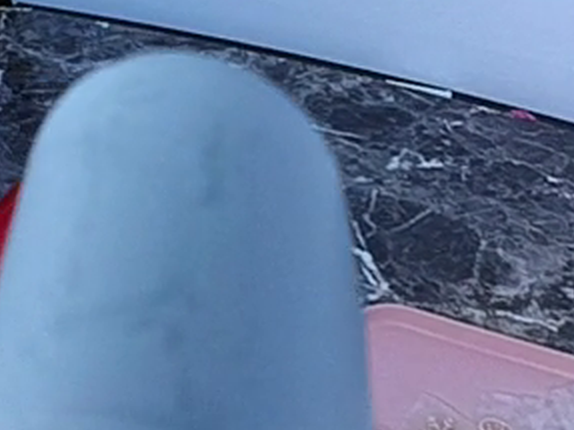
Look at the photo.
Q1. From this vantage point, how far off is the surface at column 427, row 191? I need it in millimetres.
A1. Around 496 mm.

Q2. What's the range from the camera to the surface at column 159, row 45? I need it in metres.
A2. Close to 0.641 m.

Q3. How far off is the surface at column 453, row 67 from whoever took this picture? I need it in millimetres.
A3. The surface at column 453, row 67 sits about 584 mm away.

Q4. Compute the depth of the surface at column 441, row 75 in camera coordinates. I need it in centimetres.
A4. 59.5 cm from the camera.

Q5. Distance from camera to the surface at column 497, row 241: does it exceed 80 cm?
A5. no

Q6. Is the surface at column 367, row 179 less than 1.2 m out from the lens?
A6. yes

